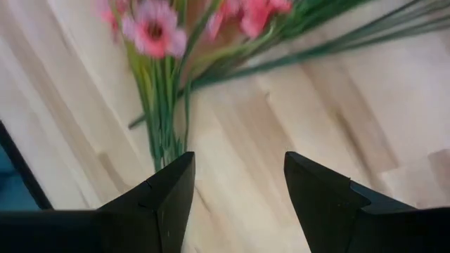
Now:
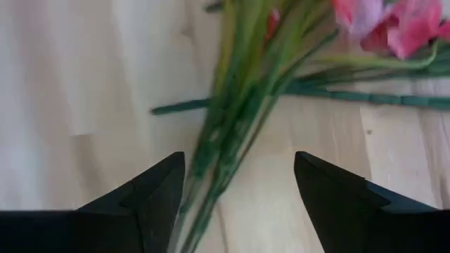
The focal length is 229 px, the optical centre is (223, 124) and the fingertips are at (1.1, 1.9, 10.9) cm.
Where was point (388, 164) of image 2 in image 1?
[292, 112]
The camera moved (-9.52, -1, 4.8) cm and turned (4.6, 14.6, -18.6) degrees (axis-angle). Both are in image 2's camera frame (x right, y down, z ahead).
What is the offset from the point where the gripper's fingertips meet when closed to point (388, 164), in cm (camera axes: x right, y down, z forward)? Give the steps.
Same point in image 1: (292, 112)
Lens distortion: small
Without the rotation = (292, 112) rotated by (-4.6, -14.6, 18.6) degrees = (230, 143)
Shift in x = 230 - 388 = -158 px
Pixels from centre = 230 - 223 = 7 px
Depth = (focal length * move right - pixels from centre * move ahead) / shift = (229 * (-9.52) - 7 * 4.8) / (-158) = (-2180.08 - 33.6) / (-158) = -2213.68 / (-158) = 14.0 cm
Right of the camera = (x - centre x) * depth / focal length = (388 - 223) * 14.0 / 229 = 10.1 cm
Down from the camera = (y - centre y) * depth / focal length = (164 - 124) * 14.0 / 229 = 2.4 cm
Offset = (right, down, depth) - fingertips = (10.1, 2.4, 14.0) - (1.1, 1.9, 10.9) = (9.0, 0.5, 3.1) cm
Between the fingers? no
